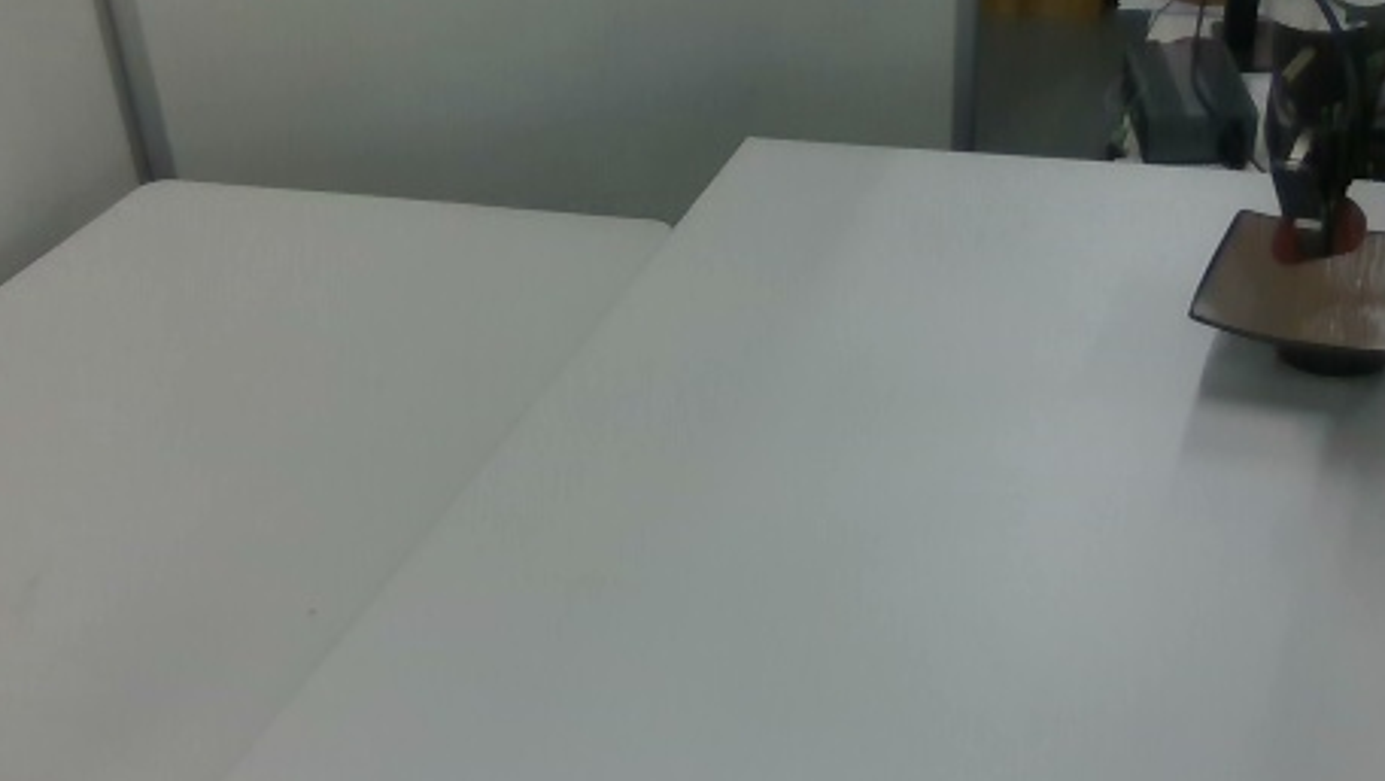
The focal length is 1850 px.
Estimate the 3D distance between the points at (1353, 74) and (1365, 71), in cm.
0.8
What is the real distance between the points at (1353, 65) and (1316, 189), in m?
0.086
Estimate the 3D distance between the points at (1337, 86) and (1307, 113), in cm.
2.7
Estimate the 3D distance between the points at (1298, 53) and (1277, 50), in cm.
2.1
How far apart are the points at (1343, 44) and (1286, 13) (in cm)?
4.4
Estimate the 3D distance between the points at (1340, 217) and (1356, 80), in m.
0.137
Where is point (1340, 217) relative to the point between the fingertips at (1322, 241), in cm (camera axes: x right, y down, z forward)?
1.0, -1.6, -0.8
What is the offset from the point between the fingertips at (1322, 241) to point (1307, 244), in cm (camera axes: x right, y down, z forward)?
-1.8, 0.6, -1.9
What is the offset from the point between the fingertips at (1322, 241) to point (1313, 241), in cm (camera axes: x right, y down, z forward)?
-1.6, 0.6, -2.6
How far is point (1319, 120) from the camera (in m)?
1.254
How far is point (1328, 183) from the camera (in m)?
1.296
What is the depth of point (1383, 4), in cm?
106.8
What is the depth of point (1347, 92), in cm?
123.7
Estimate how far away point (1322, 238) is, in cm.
133.3
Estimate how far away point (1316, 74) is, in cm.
123.4
